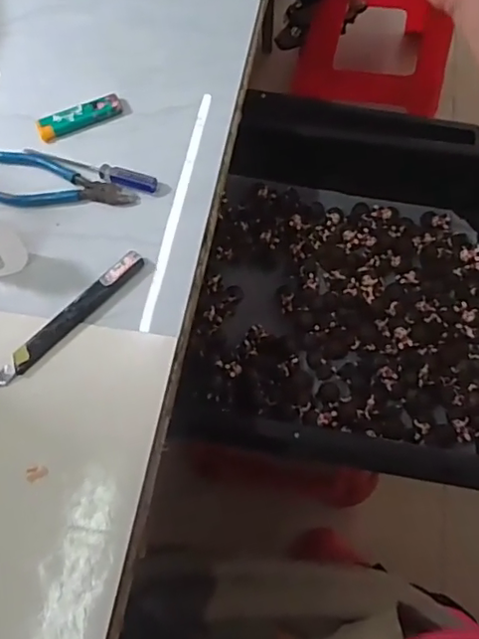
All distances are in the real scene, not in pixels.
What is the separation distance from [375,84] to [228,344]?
83.5 centimetres

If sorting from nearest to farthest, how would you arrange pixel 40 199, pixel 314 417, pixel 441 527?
1. pixel 40 199
2. pixel 314 417
3. pixel 441 527

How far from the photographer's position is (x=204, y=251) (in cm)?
46.9

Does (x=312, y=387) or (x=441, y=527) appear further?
(x=441, y=527)

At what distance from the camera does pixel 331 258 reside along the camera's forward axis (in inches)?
29.85

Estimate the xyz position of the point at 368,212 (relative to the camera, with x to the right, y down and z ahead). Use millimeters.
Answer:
(186, -157, 788)

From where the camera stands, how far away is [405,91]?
118.5cm

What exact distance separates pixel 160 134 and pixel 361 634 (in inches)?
16.46

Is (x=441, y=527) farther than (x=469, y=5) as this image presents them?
Yes

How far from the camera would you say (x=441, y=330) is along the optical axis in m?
0.702

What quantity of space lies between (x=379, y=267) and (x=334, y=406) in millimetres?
197

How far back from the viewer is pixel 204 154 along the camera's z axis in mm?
489

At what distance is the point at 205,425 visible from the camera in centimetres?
68.2

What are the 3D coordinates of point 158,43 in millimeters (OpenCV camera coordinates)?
(-84, -289, 555)

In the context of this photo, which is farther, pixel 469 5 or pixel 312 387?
pixel 312 387

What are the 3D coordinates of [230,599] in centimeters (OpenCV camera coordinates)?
(-0.7, 22.5, 49.2)

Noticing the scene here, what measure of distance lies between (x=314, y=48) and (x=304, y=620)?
1.184 metres

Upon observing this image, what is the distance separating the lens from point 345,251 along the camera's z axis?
762 mm

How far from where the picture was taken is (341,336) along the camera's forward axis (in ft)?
2.379

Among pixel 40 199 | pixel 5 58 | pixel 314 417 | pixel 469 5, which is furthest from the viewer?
pixel 314 417

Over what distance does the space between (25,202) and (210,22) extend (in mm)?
277

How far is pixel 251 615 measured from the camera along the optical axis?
47.9cm

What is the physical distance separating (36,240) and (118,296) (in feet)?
0.284
